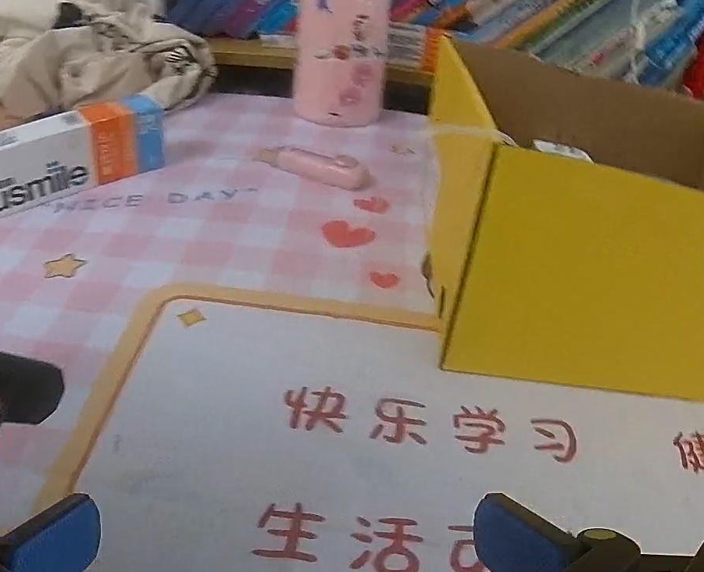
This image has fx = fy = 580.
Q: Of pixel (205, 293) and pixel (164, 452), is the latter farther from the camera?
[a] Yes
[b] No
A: b
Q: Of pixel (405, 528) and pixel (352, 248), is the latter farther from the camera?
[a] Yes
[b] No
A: a
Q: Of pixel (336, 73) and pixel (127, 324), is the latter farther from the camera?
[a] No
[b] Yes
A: a
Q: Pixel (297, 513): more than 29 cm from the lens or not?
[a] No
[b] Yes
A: a
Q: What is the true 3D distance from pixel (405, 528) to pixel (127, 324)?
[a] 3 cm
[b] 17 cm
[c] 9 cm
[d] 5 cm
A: b
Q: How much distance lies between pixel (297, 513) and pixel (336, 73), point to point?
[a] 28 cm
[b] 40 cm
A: b
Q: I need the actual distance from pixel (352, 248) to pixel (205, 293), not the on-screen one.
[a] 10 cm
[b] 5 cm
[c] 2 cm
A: a
